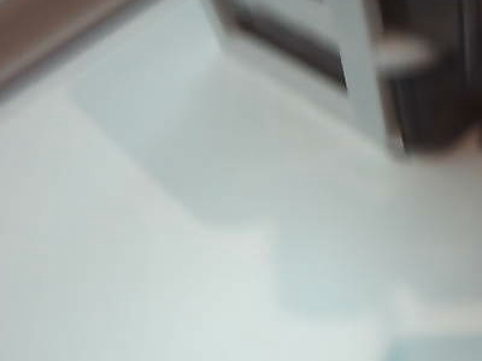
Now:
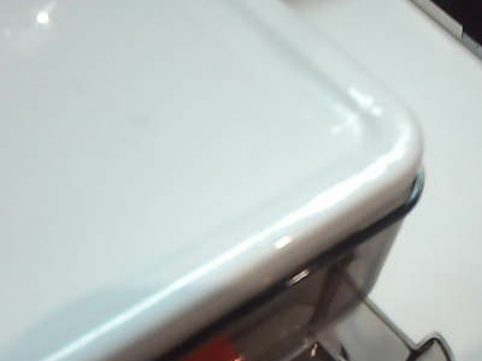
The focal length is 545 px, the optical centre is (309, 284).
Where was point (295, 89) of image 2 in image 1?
out of view
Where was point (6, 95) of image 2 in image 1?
out of view
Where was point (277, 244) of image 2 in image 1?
out of view
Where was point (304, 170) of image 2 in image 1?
out of view
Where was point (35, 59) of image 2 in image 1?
out of view
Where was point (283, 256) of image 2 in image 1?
out of view
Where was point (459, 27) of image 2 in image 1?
out of view
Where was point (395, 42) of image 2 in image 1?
out of view
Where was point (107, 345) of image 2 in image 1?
out of view
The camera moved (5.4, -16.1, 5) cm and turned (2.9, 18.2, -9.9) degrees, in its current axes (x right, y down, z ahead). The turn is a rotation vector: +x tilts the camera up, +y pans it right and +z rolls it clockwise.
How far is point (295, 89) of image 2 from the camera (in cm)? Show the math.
Match in image 1: out of view, so can't triangulate
Depth by eye ≈ 11.7 cm
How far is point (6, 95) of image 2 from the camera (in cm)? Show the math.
Match in image 1: out of view, so can't triangulate
Depth by eye ≈ 10.9 cm
